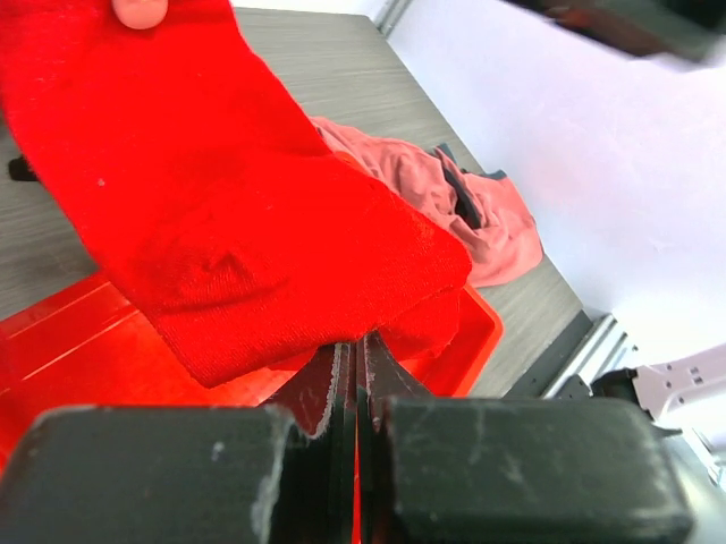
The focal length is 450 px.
How far does the camera sit from pixel column 205, row 321, in millimeters?
130mm
Distance of pixel column 36, row 272 from the lens, in millimeters?
376mm
How much distance separates the camera from pixel column 539, row 57, in millimeters?
745mm
Say whether pixel column 583, row 309 is located less than 1800mm from the camera that shot this. True or false?
True
I'm trying to figure out if pixel column 677, row 365 or pixel column 670, row 247 is closer to the camera. Which?
Pixel column 677, row 365
What distance separates pixel column 582, row 211 from the camera, in millimeters?
779mm
